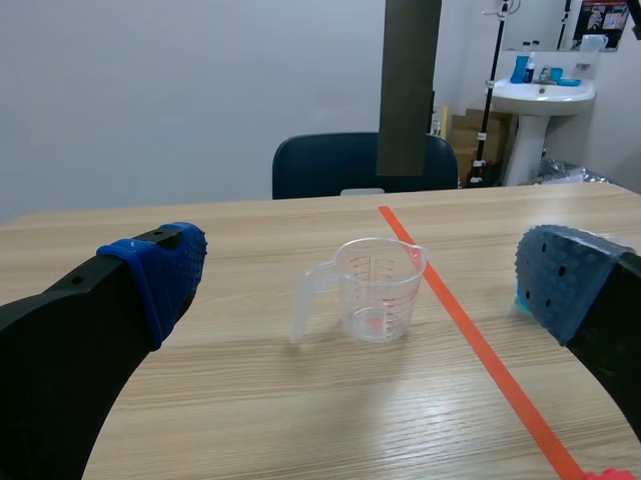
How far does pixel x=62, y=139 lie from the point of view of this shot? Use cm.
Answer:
90.0 cm
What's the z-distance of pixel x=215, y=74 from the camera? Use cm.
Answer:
111.0 cm
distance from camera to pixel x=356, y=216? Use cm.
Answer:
70.1 cm
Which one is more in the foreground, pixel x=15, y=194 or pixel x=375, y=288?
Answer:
pixel x=375, y=288
